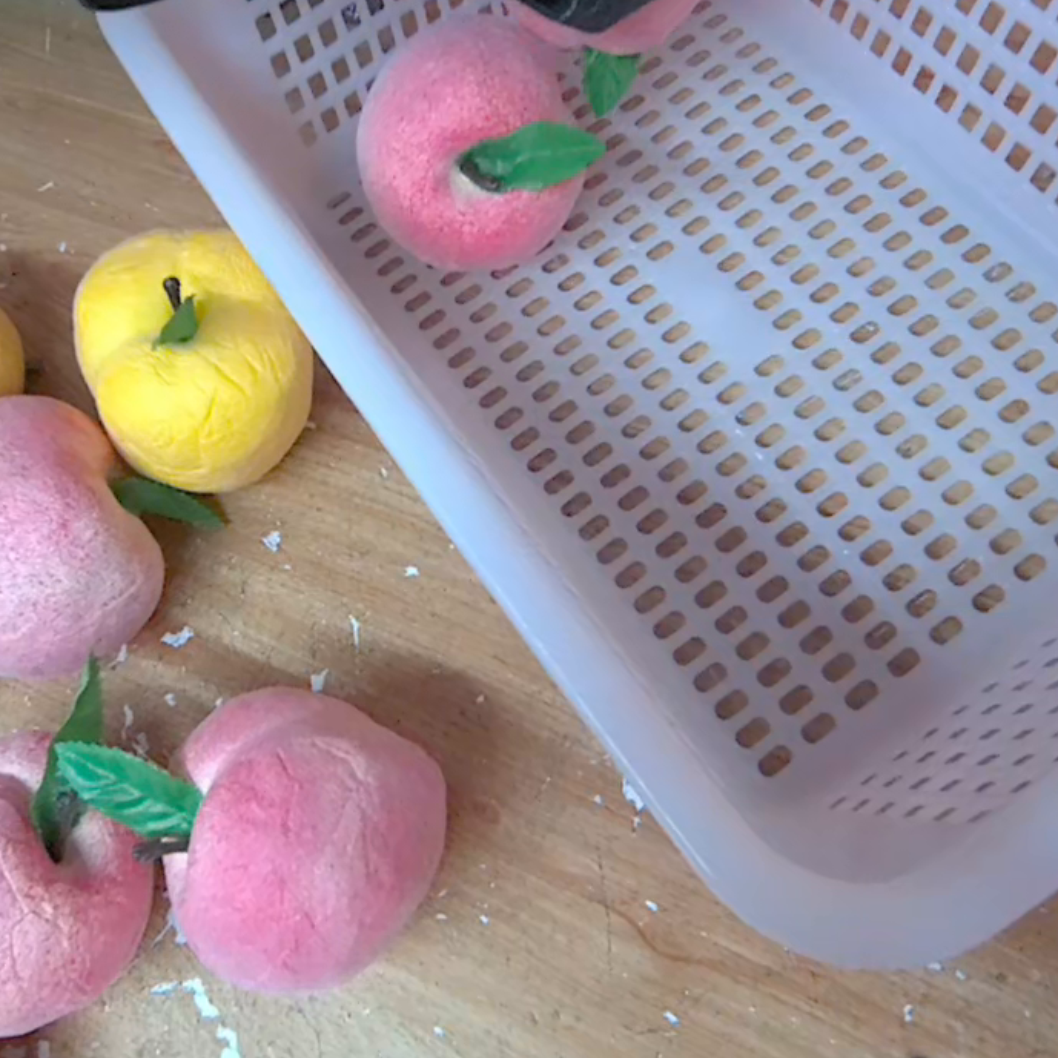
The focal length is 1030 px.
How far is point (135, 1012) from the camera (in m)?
0.309
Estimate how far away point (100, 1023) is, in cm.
31.0
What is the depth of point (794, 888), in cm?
19.5
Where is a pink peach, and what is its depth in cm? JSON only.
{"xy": [303, 869], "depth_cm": 24.5}
